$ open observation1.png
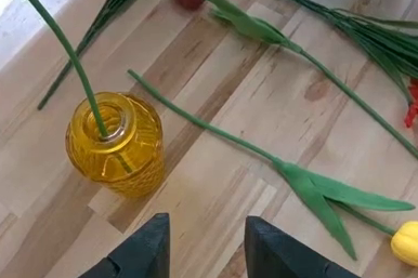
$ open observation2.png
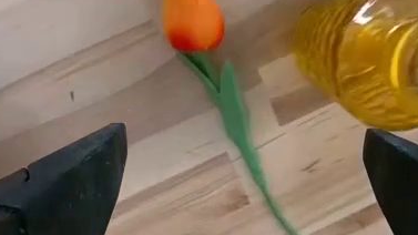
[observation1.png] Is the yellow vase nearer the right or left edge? Left.
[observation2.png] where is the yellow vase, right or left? Right.
